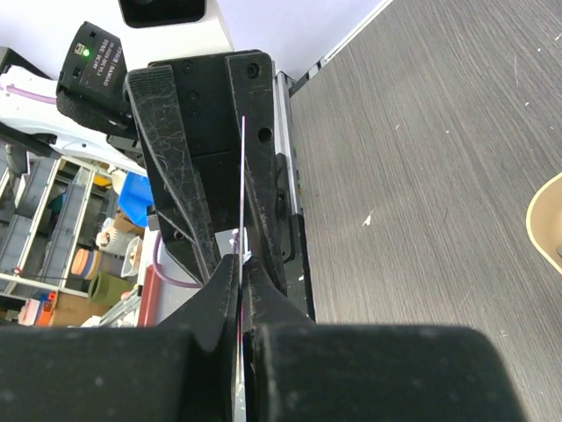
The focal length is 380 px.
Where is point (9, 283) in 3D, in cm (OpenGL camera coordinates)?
(-249.1, -66.6, -324.8)

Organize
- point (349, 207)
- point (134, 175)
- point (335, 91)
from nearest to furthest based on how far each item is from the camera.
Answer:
point (349, 207) → point (335, 91) → point (134, 175)

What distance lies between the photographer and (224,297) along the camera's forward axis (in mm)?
95

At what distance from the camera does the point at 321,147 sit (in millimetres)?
578

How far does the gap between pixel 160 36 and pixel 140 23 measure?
0.011 m

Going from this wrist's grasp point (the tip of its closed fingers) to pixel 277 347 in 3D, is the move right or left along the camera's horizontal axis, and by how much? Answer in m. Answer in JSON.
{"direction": "right", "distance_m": 0.016}

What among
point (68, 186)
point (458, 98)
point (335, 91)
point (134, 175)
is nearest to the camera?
point (458, 98)

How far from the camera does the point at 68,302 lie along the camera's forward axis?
10.716ft

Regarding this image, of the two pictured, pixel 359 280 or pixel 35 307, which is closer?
pixel 359 280

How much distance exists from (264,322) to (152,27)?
16.4cm

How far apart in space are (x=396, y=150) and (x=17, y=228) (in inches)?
159.21

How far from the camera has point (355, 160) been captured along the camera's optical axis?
512mm

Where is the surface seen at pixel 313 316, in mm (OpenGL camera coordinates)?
(40, -131, -472)

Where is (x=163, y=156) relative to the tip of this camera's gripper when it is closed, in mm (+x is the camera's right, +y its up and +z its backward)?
(-38, 45, -25)

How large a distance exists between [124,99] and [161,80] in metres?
0.098

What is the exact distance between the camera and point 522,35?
1.287 feet

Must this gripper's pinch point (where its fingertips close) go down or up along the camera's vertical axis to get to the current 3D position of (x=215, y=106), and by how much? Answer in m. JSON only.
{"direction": "up", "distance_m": 0.074}

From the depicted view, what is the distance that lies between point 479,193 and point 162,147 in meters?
0.309

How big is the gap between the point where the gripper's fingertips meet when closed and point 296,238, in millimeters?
401

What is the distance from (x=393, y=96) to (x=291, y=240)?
233 mm

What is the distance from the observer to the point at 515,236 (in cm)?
33.2

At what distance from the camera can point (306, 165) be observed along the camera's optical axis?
59.1 centimetres

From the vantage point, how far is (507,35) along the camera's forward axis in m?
0.404

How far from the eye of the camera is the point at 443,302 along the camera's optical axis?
0.357 meters

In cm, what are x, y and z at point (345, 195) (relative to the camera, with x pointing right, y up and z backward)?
(8.2, 2.0, -50.1)

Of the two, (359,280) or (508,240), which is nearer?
(508,240)

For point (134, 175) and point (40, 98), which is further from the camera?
point (134, 175)
